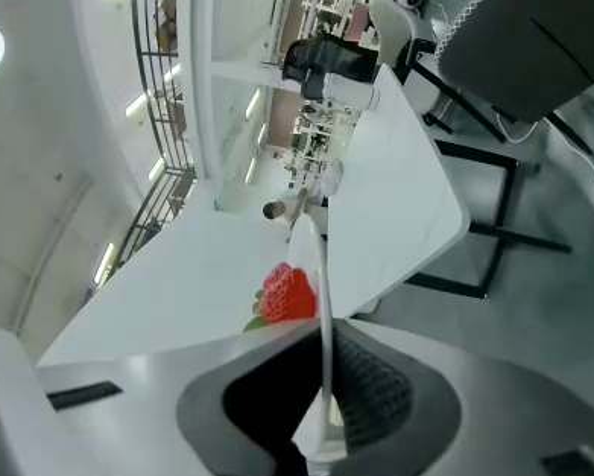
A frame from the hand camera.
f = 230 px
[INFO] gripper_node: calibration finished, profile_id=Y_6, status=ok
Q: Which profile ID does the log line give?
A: Y_6
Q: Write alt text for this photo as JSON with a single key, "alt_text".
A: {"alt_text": "A sideways wrist-camera view of a gripper reaching toward a red strawberry-like object on a white table in a large indoor workspace."}
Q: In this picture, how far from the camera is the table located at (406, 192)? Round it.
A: The depth of the table located at (406, 192) is 44 cm.
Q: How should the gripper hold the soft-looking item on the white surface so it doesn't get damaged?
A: Close the jaws slowly and use only light pressure, since it looks like a strawberry that could be crushed.
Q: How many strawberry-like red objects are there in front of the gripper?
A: There is one.
